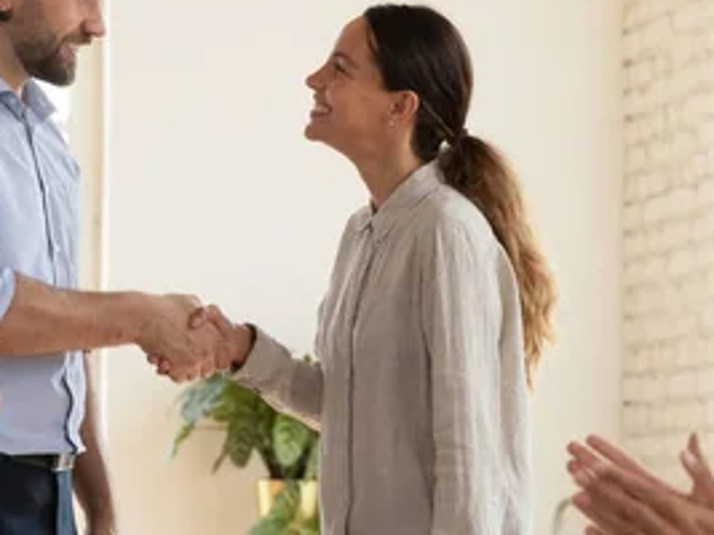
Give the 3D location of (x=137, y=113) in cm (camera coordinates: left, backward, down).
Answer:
(77, -809, -54)

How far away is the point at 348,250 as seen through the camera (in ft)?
13.0

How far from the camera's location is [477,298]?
368cm

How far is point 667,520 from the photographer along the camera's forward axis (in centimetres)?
254

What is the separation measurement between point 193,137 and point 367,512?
453cm

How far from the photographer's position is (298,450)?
760 centimetres

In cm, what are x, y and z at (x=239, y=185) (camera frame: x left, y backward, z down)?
(42, -812, -29)

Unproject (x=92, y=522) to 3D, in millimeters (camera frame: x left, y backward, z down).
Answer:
(464, -4010, 448)

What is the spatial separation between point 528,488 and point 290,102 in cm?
450

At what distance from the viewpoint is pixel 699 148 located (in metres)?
7.67

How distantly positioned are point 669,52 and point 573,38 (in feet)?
1.73

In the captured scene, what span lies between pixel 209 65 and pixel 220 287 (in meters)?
0.80

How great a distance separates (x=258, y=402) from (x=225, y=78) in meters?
1.23

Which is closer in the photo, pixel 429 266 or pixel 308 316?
pixel 429 266

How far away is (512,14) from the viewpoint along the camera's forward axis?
8396 millimetres

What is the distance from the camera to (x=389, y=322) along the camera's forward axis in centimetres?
374

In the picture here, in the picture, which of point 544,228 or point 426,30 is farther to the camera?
point 544,228

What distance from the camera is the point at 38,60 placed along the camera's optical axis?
388cm

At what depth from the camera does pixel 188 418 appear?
25.1ft

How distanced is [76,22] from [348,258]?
0.61m
